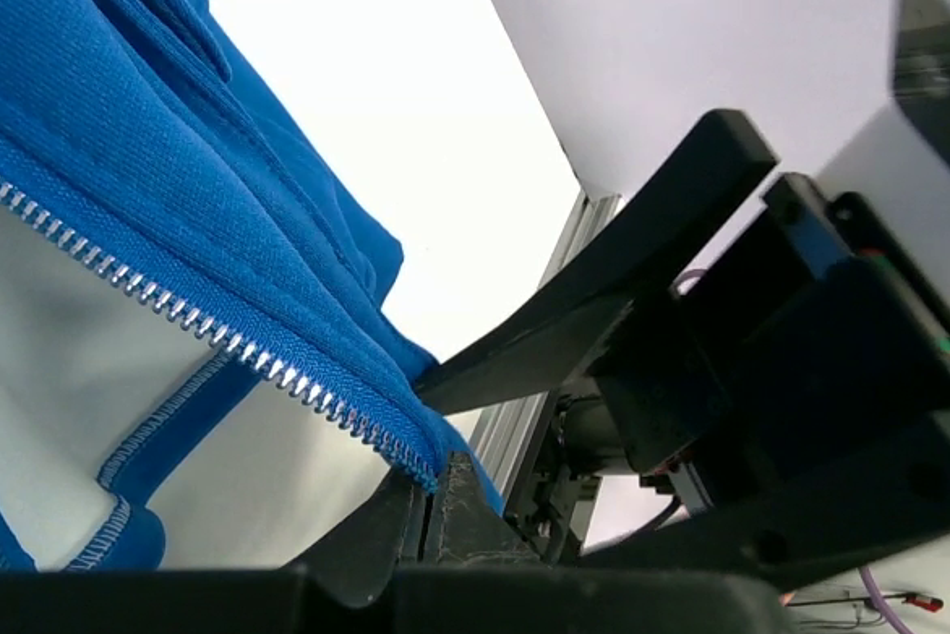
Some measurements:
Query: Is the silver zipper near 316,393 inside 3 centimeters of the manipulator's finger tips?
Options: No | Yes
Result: No
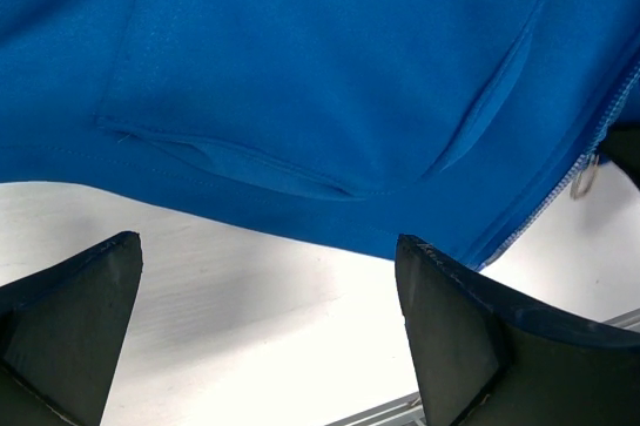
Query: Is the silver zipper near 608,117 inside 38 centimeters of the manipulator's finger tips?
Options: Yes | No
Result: Yes
